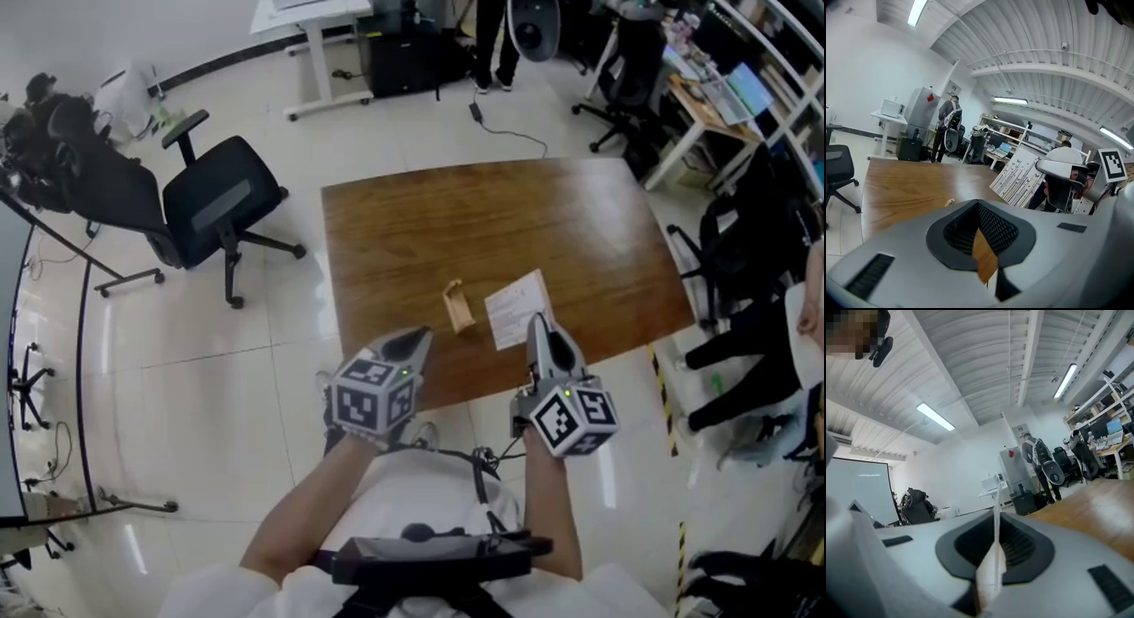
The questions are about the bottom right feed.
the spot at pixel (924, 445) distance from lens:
3636 mm
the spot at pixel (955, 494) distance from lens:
3144 mm
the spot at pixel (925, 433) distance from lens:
2918 mm
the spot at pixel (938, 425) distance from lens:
2789 mm
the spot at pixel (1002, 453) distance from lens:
2239 mm
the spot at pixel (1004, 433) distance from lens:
2913 mm
